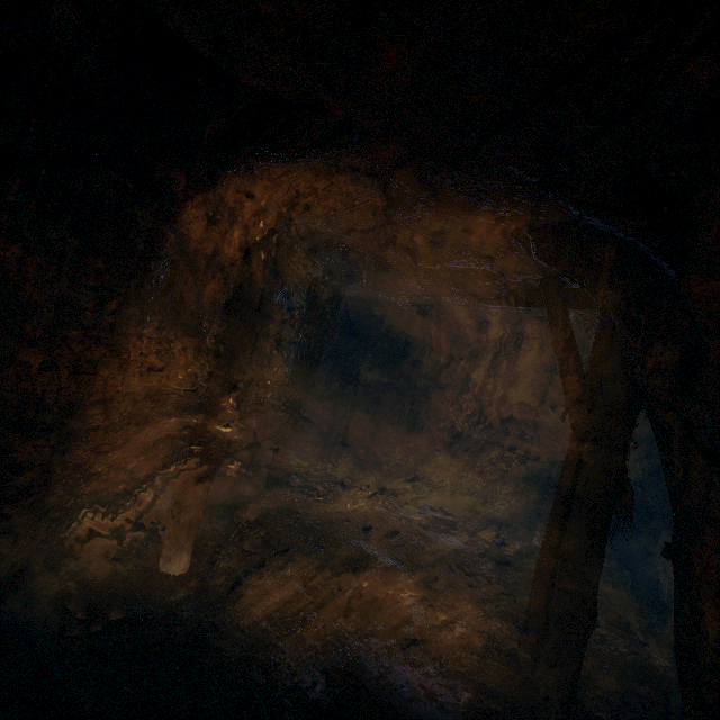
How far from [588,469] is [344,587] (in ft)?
10.5

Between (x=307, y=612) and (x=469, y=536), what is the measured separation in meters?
4.62

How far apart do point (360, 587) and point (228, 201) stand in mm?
4833

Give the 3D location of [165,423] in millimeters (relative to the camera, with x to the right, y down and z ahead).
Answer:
(-2550, 835, 4730)

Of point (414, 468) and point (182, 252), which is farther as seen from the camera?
point (414, 468)

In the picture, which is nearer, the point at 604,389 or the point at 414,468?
the point at 604,389

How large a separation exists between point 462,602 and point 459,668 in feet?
3.99

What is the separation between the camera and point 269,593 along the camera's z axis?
4156mm

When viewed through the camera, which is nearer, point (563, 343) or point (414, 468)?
point (563, 343)

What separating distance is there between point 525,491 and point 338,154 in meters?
8.34

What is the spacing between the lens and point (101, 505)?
4.27m

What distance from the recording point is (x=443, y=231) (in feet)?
14.5

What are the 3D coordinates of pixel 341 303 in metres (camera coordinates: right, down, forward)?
(-0.40, -1.23, 7.80)

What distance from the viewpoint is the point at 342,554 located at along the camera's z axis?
504 centimetres

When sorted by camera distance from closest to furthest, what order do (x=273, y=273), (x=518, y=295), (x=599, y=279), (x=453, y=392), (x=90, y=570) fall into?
1. (x=599, y=279)
2. (x=90, y=570)
3. (x=518, y=295)
4. (x=273, y=273)
5. (x=453, y=392)

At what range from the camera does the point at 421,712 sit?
2.99 meters

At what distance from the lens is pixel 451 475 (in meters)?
8.71

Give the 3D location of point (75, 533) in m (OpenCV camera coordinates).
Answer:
(-3.14, 1.92, 3.97)

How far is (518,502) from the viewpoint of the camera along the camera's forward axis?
855 centimetres

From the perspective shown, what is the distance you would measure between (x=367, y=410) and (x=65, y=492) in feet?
20.6

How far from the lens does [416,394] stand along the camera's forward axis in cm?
868

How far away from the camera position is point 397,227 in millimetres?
4641

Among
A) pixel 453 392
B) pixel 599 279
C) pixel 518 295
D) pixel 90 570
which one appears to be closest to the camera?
pixel 599 279
